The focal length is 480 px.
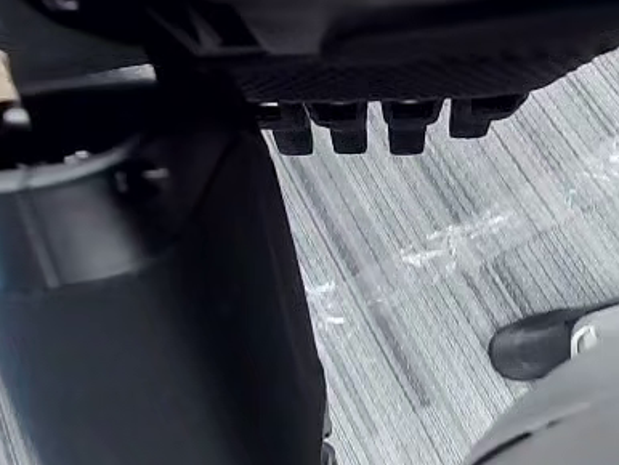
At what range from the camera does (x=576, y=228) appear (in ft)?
1.822

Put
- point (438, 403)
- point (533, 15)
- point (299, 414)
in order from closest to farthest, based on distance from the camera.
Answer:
point (533, 15) < point (299, 414) < point (438, 403)

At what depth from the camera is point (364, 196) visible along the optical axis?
631 mm

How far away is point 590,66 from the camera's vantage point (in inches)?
22.87

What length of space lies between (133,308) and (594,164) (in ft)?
2.076

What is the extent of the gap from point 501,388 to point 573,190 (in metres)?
0.254

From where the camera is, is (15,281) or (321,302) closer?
(15,281)

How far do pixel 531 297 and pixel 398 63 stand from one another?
1.863 feet

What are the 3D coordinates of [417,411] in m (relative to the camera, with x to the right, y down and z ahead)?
(0.130, 0.213, 0.574)

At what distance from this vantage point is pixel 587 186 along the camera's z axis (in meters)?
0.559

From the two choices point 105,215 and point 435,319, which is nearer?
point 105,215

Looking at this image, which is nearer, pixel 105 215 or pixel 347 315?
pixel 105 215

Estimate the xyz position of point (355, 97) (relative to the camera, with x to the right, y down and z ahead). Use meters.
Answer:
(0.007, -0.021, 0.073)

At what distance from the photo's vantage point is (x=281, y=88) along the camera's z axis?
0.221 feet

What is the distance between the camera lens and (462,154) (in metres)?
0.605

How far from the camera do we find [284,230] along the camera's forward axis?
76mm

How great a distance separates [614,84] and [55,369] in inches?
27.06

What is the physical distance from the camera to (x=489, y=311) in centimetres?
56.8

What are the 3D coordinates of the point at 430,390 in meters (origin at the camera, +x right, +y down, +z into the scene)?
(0.145, 0.189, 0.573)

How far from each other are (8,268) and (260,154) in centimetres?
3.2

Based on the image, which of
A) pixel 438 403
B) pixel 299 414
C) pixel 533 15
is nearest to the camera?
pixel 533 15

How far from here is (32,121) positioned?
0.177 feet

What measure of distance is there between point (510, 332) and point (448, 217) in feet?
0.521
